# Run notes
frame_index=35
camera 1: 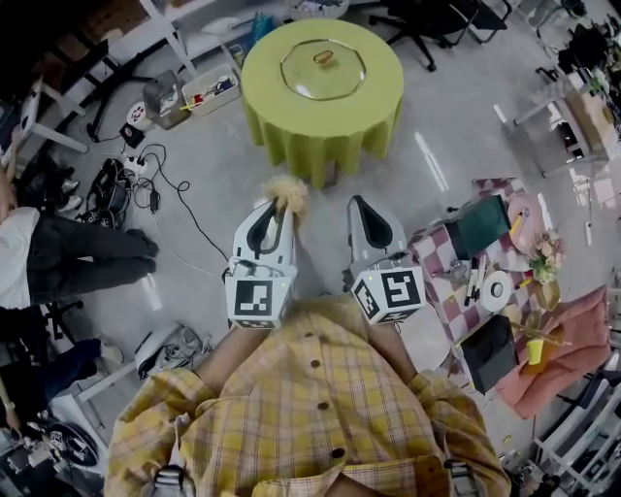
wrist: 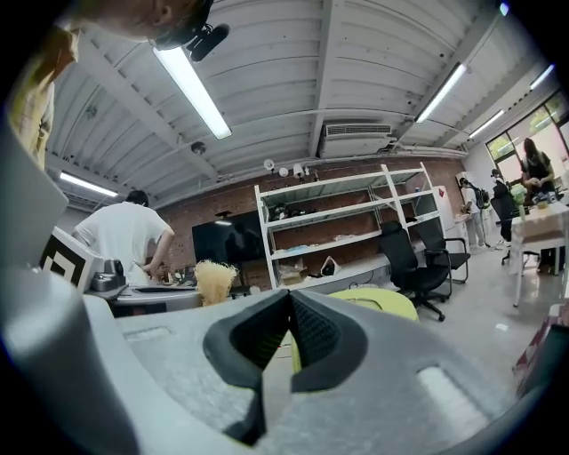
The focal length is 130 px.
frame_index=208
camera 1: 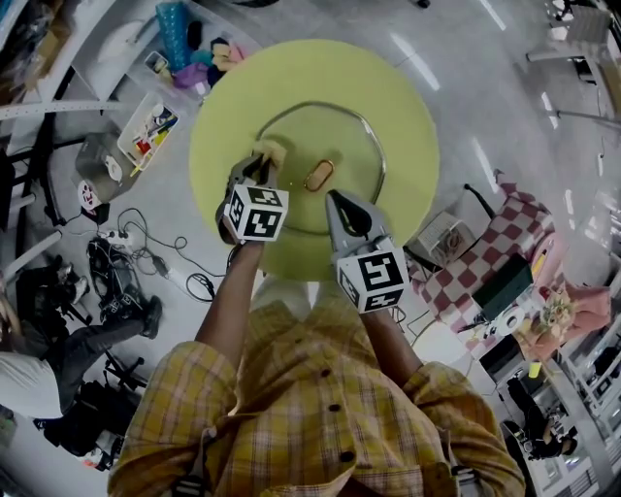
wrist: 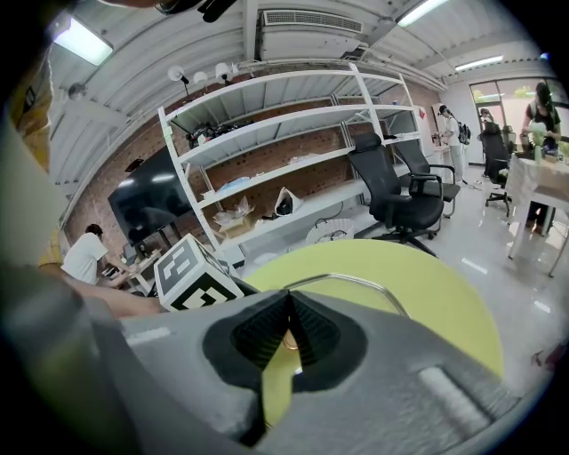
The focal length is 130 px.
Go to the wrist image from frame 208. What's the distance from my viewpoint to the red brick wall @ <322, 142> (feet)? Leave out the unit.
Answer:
5.8
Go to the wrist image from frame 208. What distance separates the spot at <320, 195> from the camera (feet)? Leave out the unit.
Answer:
5.3
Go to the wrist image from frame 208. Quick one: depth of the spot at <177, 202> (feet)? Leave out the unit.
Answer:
3.8
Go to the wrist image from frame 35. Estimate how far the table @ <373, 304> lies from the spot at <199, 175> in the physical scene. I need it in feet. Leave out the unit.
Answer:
11.3
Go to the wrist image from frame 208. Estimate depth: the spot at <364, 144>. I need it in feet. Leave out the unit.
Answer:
3.4
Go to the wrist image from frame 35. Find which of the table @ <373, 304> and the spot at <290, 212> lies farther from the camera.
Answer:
spot at <290, 212>
